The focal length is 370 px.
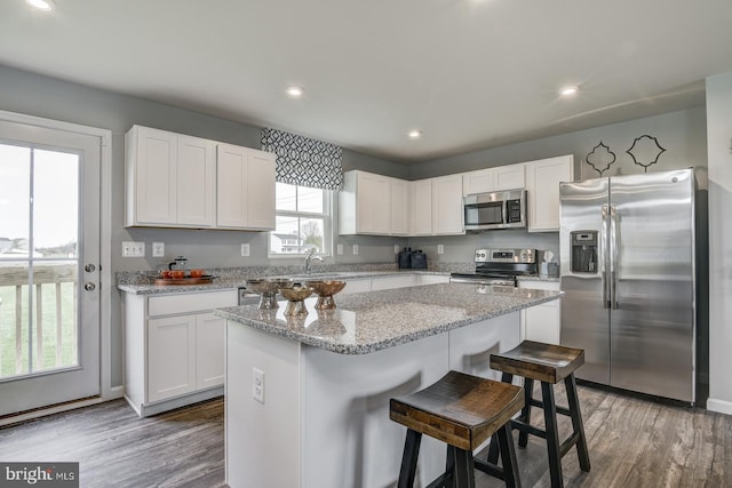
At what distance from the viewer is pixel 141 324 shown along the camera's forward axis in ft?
8.55

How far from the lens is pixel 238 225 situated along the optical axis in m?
3.38

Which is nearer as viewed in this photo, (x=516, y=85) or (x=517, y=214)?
(x=516, y=85)

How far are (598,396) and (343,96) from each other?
3.18m

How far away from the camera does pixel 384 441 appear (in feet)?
5.18

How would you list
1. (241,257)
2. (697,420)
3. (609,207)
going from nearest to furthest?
(697,420)
(609,207)
(241,257)

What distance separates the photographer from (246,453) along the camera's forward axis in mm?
1605

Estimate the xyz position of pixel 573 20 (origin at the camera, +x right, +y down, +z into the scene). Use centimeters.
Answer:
(113, -122, 203)

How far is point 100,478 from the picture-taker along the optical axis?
188cm

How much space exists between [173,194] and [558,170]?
3.57m

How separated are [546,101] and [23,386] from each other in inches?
175

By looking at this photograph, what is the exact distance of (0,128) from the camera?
250cm

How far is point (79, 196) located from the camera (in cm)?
281

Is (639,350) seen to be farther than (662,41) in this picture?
Yes

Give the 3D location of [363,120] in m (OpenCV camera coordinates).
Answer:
(-0.03, -1.19, 3.61)

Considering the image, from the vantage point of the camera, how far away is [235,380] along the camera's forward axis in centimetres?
167

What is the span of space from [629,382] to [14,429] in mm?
4364

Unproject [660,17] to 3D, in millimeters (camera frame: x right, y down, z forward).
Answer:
(1578, -1213, 2008)

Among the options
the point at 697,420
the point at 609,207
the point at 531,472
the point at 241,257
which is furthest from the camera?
the point at 241,257

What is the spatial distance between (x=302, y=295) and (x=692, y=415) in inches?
118

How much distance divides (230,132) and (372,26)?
2021 millimetres

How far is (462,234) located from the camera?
4.84m

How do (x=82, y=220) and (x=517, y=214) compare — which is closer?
(x=82, y=220)
